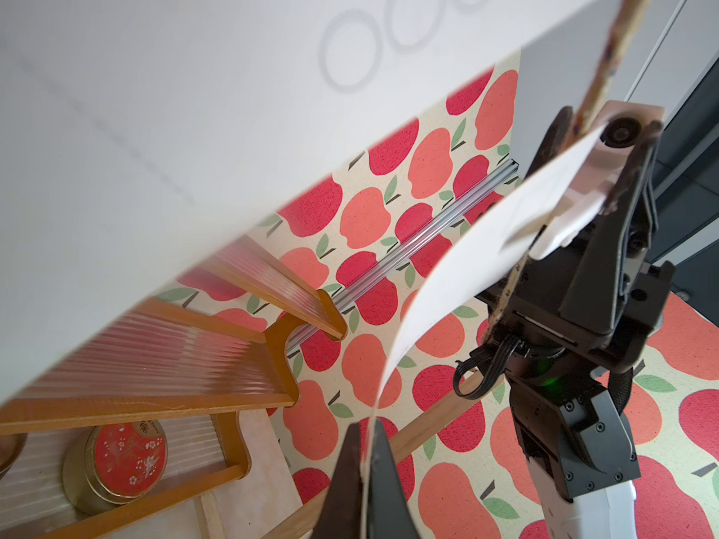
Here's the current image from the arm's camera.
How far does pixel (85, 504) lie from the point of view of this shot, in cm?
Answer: Roughly 32.5 centimetres.
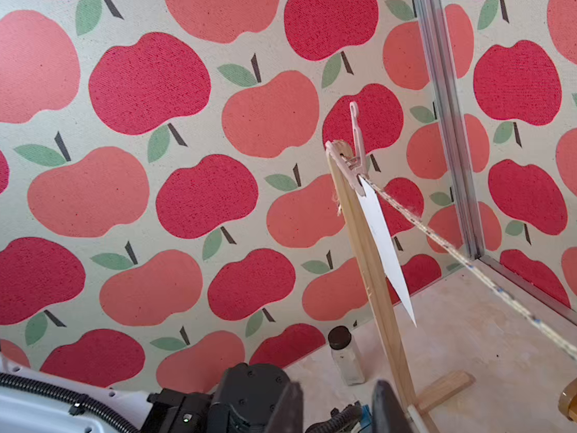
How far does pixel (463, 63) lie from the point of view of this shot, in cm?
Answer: Roughly 63.8 centimetres.
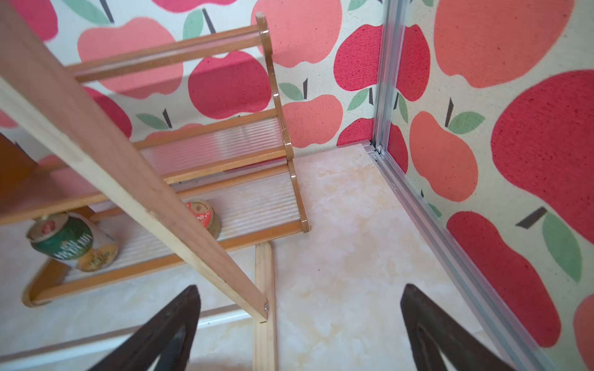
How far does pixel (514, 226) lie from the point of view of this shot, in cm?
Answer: Roughly 30.6 centimetres.
